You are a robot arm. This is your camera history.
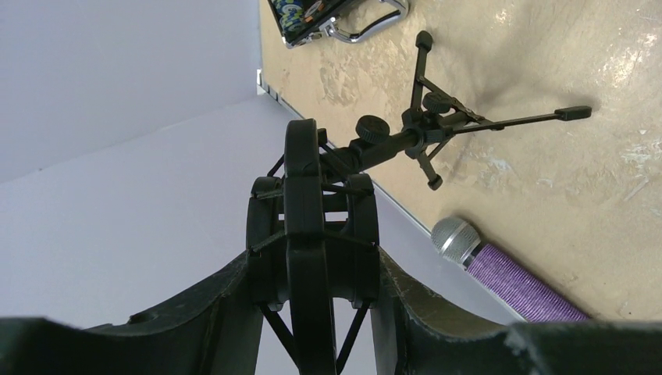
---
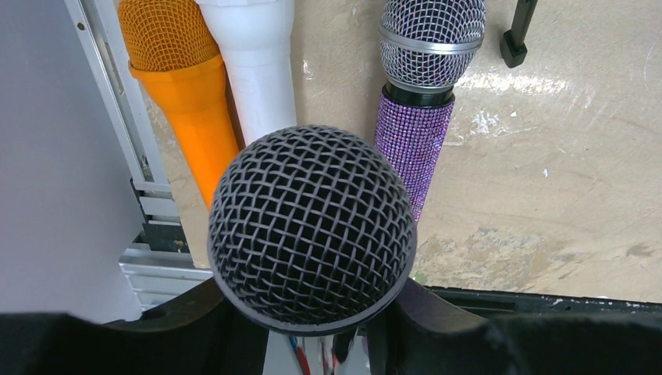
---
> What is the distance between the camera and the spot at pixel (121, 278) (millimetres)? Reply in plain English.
Estimated at 327 mm.
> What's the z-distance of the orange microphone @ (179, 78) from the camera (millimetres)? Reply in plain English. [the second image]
It's about 163 mm away.
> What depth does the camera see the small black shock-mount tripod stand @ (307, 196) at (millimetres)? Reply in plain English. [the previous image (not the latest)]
Approximately 105 mm.
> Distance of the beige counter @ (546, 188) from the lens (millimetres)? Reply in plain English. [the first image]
I'd estimate 308 mm.
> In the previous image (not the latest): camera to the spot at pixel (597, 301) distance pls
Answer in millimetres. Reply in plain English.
About 318 mm from the camera.
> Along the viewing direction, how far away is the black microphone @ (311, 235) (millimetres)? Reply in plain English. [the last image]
78 mm from the camera.
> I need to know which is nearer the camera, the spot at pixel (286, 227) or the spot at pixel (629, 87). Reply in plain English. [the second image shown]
The spot at pixel (286, 227) is nearer the lens.
